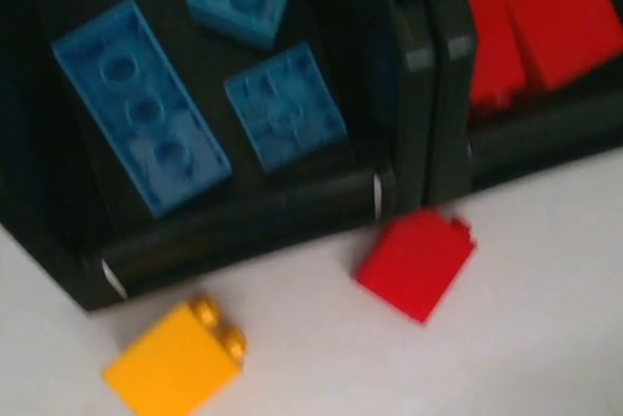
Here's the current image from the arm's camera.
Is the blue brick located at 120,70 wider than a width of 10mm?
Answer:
Yes.
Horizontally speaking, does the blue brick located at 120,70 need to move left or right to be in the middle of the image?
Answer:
Right.
